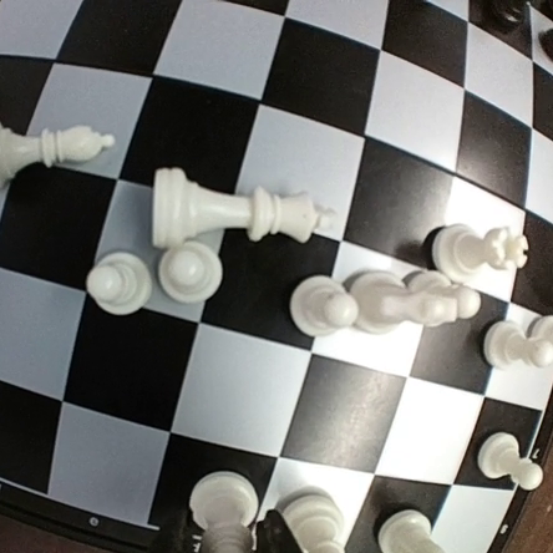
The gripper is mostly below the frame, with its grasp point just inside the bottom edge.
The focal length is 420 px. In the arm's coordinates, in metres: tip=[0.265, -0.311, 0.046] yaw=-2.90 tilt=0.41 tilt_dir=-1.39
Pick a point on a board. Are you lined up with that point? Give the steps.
Board: at (11, 436)
Going straight down, the gripper lands at: (225, 528)
Gap right in the image ≈ -0.063 m
Gap up in the image ≈ 0.015 m
Image right, in the arm's axes = (cos(yaw), sin(yaw)) = (cos(-2.90), sin(-2.90)) = (-0.971, -0.239)
Image up, in the arm's axes = (-sin(yaw), cos(yaw)) = (0.239, -0.971)
Move = gap right × image right + gap up × image up = -0.063 × (-0.971, -0.239) + 0.015 × (0.239, -0.971) = (0.065, 0.000) m
New position = tip + move = (0.265, -0.311) + (0.065, 0.000) = (0.330, -0.311) m
Distance to move = √(0.065² + 0.000²) = 0.065 m
Lined up (within 0.02 m)? 0.065 ≥ 0.02, so no
